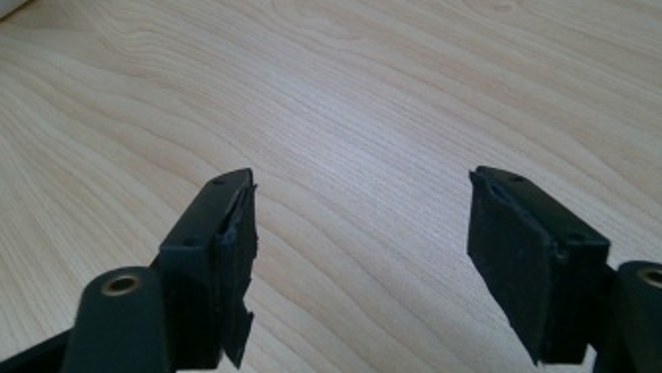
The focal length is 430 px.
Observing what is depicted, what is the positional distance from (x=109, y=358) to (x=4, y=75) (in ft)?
1.035

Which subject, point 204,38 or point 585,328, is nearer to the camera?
point 585,328

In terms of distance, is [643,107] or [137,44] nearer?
[643,107]

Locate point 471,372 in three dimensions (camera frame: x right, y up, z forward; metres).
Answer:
(0.051, -0.068, 0.159)

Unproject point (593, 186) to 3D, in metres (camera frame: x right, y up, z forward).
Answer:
(0.114, 0.000, 0.187)

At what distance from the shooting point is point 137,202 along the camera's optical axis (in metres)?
0.217

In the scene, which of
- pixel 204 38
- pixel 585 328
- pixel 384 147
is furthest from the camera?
pixel 204 38

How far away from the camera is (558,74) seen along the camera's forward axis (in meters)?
0.219

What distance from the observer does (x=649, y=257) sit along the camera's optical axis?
0.170m

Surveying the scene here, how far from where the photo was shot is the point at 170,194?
0.217 m

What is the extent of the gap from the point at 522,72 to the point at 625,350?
0.622 ft

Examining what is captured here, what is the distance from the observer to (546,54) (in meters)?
0.226

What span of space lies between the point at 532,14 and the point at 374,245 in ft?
0.542

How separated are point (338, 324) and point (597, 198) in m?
0.123

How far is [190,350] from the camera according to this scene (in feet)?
0.241

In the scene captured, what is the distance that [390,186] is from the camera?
201 millimetres

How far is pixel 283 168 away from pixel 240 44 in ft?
0.328

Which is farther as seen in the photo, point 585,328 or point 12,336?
point 12,336

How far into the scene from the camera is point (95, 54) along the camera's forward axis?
0.923 feet

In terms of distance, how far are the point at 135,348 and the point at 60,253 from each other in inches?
7.41

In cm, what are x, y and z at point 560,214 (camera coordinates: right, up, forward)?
(4.1, -0.5, 7.7)

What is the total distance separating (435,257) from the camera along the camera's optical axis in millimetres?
181

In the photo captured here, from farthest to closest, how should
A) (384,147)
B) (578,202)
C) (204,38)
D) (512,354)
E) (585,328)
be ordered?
(204,38) > (384,147) > (578,202) > (512,354) > (585,328)
